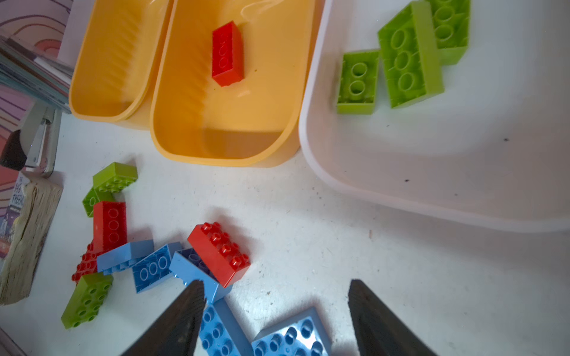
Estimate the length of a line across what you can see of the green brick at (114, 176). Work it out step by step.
Real size ≈ 3.7 cm
Edge pixels: (107, 166), (122, 189)
Size in the image = √((122 − 107)² + (189 − 166)²) = 27 px
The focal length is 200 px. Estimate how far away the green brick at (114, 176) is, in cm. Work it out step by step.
Distance from the camera = focal length × real size ÷ size in the image = 200 × 3.7 ÷ 27 = 27.4 cm
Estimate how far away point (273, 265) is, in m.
0.206
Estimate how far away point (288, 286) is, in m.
0.197
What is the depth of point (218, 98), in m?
0.261
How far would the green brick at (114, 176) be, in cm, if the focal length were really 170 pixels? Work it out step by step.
Distance from the camera = focal length × real size ÷ size in the image = 170 × 3.7 ÷ 27 = 23.3 cm
